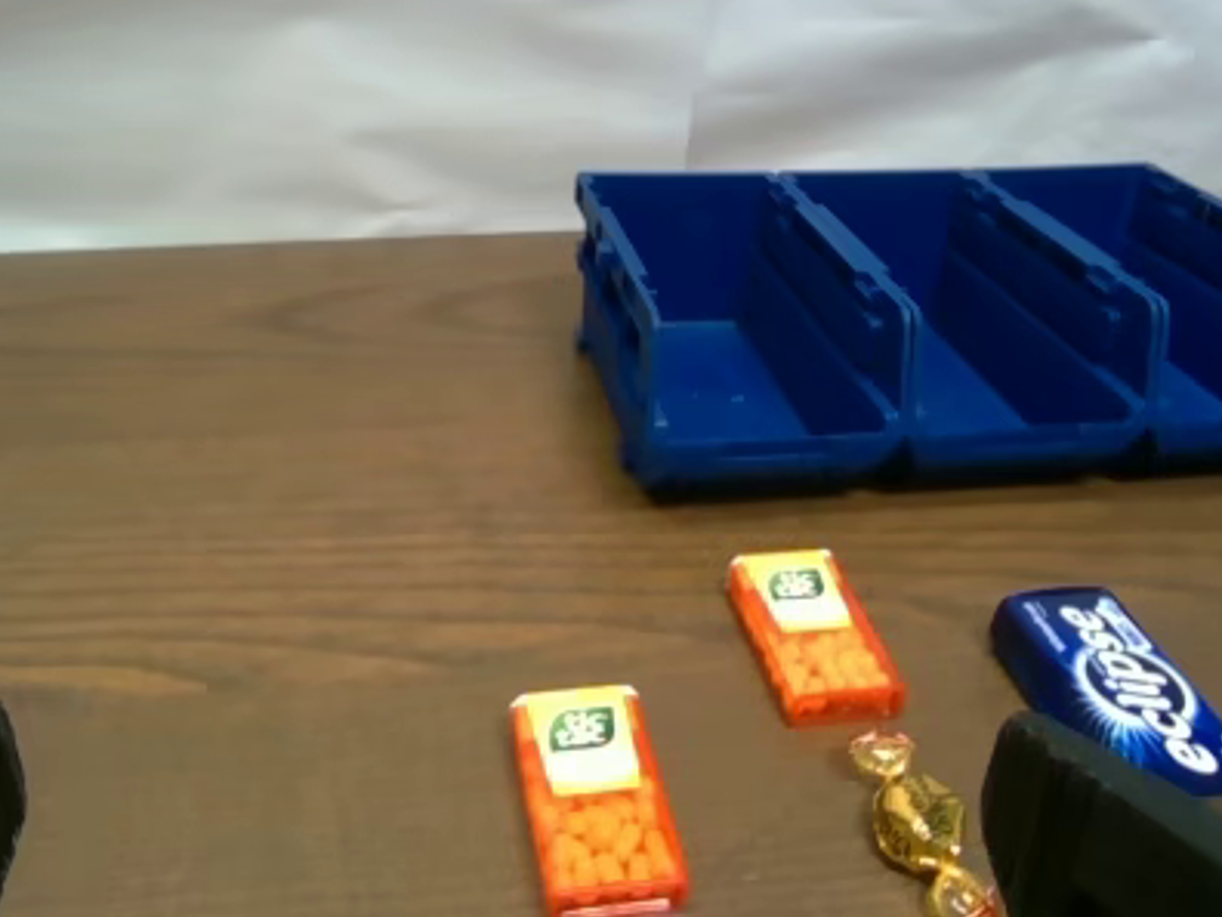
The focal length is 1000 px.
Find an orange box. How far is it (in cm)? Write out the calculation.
Position in the image: (597, 798)
Endpoints: (527, 816), (661, 789)
Size in the image = sqrt((661 - 527)**2 + (816 - 789)**2) = 137 px
Physical size ~ 3.7 cm
Distance from the camera = focal length * physical size / size in the image = 1000 * 3.7 / 137 = 27.0 cm
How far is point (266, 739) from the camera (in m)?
0.302
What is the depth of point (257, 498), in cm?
40.2
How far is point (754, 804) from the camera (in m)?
0.284
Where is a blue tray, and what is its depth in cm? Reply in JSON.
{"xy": [856, 322], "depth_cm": 39.5}
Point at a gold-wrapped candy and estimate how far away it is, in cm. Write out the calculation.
Position in the image: (918, 810)
Endpoints: (882, 852), (964, 822)
Size in the image = sqrt((964 - 882)**2 + (852 - 822)**2) = 87 px
Physical size ~ 2.3 cm
Distance from the camera = focal length * physical size / size in the image = 1000 * 2.3 / 87 = 26.4 cm
